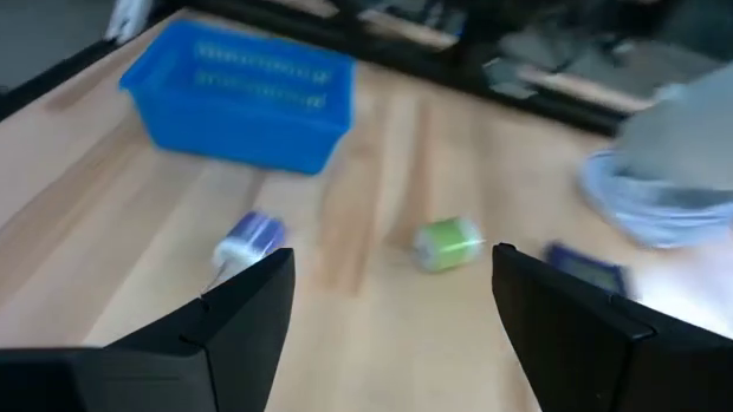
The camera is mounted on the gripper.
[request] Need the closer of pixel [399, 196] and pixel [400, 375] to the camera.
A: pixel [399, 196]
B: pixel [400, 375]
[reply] B
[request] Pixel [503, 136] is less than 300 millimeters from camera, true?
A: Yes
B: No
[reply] B
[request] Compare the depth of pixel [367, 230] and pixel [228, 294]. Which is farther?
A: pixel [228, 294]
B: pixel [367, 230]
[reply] B
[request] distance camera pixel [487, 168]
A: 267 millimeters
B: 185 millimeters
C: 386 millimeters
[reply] C
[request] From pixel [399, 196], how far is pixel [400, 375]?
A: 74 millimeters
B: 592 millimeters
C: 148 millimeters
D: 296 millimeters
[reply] C
